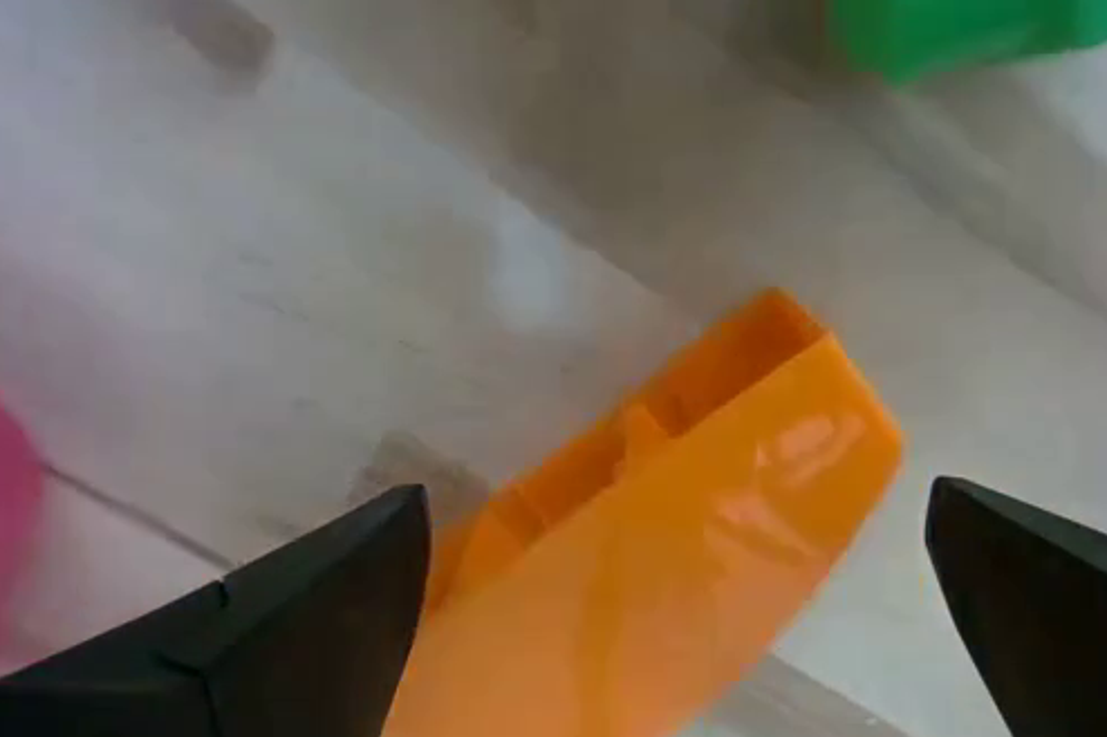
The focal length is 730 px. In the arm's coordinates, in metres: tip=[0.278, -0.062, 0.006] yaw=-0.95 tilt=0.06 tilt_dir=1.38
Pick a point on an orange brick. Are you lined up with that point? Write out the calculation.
Orange brick: pixel (655, 538)
Where the gripper would land: (698, 521)
Offset right in the picture ≈ -0.006 m
Offset up in the picture ≈ 0.000 m
Picture right, in the arm's axes = (cos(yaw), sin(yaw)) = (cos(-0.95), sin(-0.95)) = (0.582, -0.813)
Picture up, in the arm's axes = (-sin(yaw), cos(yaw)) = (0.813, 0.582)
Move = offset right · picture right + offset up · picture up = -0.006 · (0.582, -0.813) + 0.000 · (0.813, 0.582) = (-0.003, 0.005) m
Target = tip + move = (0.278, -0.062) + (-0.003, 0.005) = (0.275, -0.057) m
Distance to move = √((-0.003)² + 0.005²) = 0.006 m
Lined up (within 0.02 m)? 0.006 < 0.02, so yes
